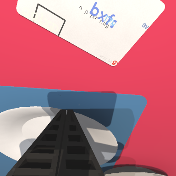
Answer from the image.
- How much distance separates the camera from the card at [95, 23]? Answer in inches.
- 3.8 inches
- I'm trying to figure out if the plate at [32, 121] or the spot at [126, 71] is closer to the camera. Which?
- The spot at [126, 71]
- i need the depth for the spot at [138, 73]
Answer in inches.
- 4.9 inches
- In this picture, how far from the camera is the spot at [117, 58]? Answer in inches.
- 4.5 inches
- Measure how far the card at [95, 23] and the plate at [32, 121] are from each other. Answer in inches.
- 5.5 inches
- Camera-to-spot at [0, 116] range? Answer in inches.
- 5.4 inches
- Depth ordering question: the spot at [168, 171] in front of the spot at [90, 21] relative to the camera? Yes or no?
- No
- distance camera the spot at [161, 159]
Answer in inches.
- 9.7 inches
